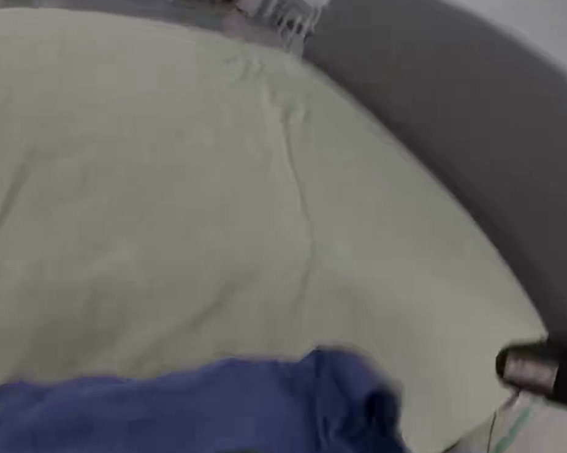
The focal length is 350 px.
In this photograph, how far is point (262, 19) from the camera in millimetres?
5730

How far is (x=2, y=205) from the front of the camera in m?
0.297

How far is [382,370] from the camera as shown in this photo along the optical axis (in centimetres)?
35.5

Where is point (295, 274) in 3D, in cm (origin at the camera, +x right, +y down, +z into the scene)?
(1.4, 5.5, 40.0)

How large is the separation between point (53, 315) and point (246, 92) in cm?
66.6

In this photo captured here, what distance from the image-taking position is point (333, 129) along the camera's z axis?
0.813 metres

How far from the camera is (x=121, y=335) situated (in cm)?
25.7

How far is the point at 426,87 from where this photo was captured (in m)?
0.990

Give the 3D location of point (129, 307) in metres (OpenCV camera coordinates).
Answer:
(-0.136, 0.069, 0.280)

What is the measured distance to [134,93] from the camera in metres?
0.588

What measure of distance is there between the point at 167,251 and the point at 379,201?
422 mm

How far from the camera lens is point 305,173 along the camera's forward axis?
58.9 centimetres

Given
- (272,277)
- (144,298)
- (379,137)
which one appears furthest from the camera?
(379,137)

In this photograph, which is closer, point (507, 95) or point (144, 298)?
point (144, 298)

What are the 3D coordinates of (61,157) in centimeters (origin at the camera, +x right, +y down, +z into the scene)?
(-28.0, -10.3, 38.9)

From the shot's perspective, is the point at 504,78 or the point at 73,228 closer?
the point at 73,228

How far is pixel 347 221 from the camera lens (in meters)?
0.533

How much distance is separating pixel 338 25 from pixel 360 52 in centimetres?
19.5

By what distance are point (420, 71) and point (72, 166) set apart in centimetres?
101.3

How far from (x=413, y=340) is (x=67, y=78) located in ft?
2.415

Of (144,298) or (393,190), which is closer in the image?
(144,298)

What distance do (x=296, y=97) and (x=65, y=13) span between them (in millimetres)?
870

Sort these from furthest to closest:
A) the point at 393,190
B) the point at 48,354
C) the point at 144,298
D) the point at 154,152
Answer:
the point at 393,190 → the point at 154,152 → the point at 144,298 → the point at 48,354
